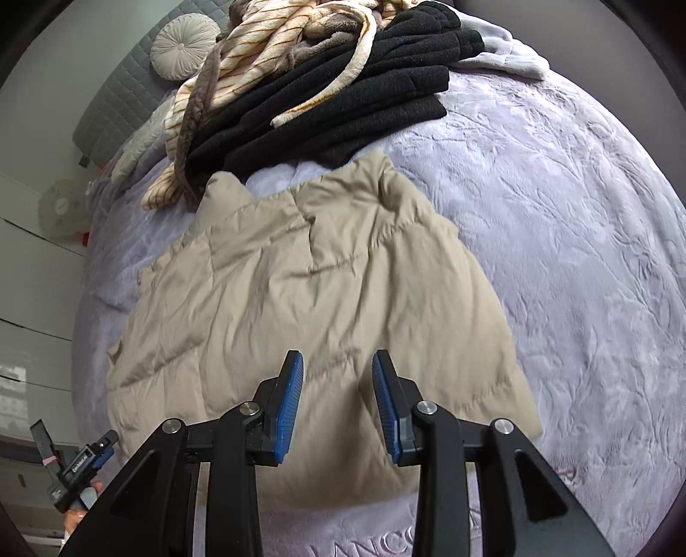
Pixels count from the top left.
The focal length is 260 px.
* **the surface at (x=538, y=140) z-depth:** 17.5 centimetres
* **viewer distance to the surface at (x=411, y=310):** 14.4 centimetres
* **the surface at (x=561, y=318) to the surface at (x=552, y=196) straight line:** 10.7 centimetres
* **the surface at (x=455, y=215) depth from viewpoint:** 19.9 centimetres
